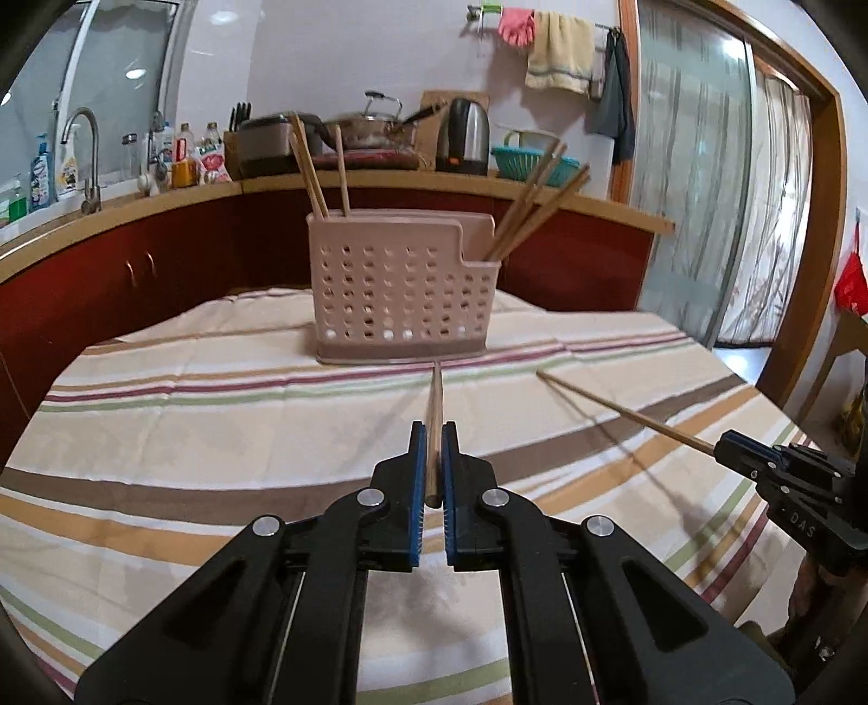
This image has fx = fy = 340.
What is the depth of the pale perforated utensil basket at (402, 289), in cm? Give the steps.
Actual span: about 18.0 cm
Opposite edges: (313, 290), (496, 278)
Apparent span = sqrt((496 - 313)^2 + (290 - 278)^2) = 183 px
Depth = focal length * actual span / apparent span = 340 * 18.0 / 183 = 33.4 cm
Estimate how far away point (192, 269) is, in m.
0.688
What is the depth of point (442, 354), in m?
0.358
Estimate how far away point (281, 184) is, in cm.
75.8
